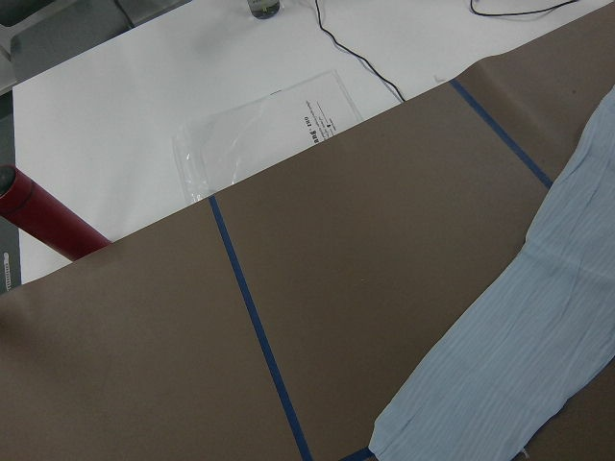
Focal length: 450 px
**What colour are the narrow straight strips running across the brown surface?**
Dark blue

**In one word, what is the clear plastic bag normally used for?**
Packaging

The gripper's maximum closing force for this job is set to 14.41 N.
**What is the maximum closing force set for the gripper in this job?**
The maximum closing force is set to 14.41 N.

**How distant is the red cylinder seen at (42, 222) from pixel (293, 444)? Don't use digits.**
eighteen inches

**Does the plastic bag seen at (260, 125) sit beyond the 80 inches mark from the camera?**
no

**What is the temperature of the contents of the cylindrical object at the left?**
Cannot be determined from the photo.

